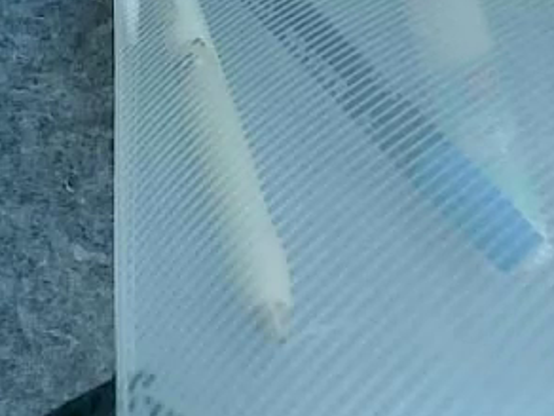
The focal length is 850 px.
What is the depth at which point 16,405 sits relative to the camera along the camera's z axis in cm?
26.6

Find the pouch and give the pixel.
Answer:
(361, 396)

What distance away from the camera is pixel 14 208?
0.262 meters

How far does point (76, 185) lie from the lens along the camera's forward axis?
0.265m

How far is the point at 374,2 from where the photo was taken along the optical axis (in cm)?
22.9

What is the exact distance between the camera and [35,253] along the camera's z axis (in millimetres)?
265
